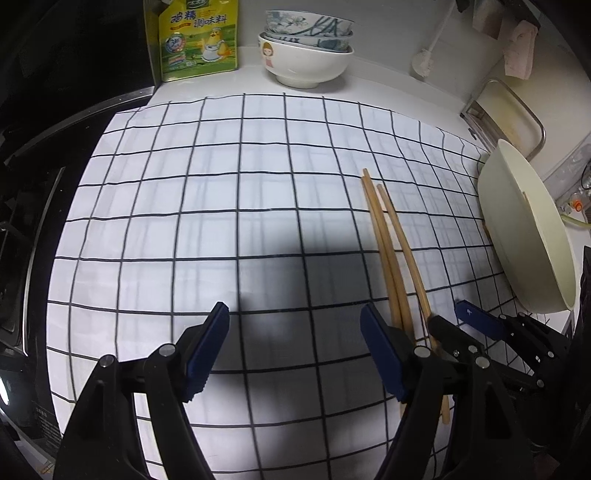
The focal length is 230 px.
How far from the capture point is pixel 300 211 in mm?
180

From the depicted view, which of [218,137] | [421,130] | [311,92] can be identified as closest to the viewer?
[218,137]

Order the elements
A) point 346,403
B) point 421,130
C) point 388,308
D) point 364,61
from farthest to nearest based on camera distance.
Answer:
point 364,61, point 421,130, point 388,308, point 346,403

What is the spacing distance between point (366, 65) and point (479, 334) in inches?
18.11

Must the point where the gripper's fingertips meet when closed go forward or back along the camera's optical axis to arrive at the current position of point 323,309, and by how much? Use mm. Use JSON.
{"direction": "forward", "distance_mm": 20}

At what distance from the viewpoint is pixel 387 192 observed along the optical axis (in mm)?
207

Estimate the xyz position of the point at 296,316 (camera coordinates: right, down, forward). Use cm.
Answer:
(0.1, 4.6, 14.6)

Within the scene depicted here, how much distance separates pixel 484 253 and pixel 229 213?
0.288 meters

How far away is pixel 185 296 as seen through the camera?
13.9cm

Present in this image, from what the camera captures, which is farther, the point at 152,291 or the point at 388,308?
the point at 388,308

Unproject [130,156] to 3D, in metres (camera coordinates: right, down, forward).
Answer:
(-0.168, -0.094, 0.173)

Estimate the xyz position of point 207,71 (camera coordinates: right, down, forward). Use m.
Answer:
(-0.139, -0.280, 0.260)

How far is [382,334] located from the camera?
8.8 cm

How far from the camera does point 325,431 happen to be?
115mm

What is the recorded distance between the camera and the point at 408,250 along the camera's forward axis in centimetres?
18.0

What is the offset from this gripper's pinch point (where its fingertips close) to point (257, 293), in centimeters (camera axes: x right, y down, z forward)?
(-2.5, -0.4, 1.8)

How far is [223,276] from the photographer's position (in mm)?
149

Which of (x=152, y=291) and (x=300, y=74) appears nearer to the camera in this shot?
(x=152, y=291)

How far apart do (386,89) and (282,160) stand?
0.329m

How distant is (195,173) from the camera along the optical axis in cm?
17.9

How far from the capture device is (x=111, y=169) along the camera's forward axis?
16.3 centimetres

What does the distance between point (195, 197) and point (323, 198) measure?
0.107 meters

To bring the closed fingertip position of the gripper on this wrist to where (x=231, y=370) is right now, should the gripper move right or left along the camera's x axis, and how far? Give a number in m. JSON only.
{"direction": "left", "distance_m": 0.040}

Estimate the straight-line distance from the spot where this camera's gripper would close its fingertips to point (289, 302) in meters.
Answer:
0.020

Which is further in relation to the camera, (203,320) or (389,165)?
(389,165)

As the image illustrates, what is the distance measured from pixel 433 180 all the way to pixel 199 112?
288mm
